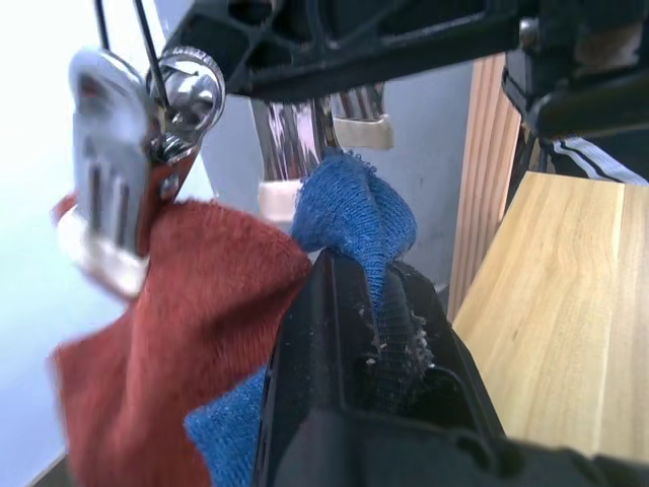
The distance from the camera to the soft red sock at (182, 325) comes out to 9.0cm.
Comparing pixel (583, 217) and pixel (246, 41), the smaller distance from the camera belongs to pixel (246, 41).
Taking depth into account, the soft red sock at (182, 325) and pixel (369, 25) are 7.1cm apart.
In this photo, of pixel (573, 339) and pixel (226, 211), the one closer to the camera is pixel (226, 211).
